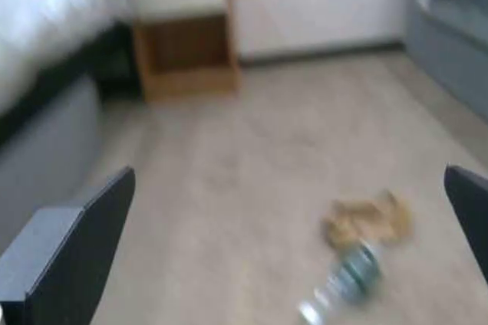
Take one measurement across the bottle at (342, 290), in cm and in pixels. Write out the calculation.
Real span: about 6.7 cm
Endpoints: (327, 279), (358, 303)
Span in pixels = sqrt((358 - 327)^2 + (303 - 279)^2) = 39 px
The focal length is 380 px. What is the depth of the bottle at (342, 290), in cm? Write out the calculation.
Depth = focal length * real span / span in pixels = 380 * 6.7 / 39 = 65.3 cm
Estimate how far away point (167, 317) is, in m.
0.677
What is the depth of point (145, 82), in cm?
160.4
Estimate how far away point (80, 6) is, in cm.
105.8
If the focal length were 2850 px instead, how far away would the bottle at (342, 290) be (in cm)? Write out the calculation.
Depth = focal length * real span / span in pixels = 2850 * 6.7 / 39 = 489.6 cm
